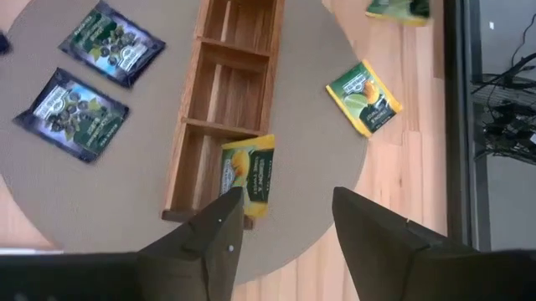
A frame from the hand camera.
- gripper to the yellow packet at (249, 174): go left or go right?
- left
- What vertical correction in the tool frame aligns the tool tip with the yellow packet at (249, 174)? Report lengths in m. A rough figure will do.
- 0.04 meters down
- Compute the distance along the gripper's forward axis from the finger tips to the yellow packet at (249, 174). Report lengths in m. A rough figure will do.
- 0.11 meters
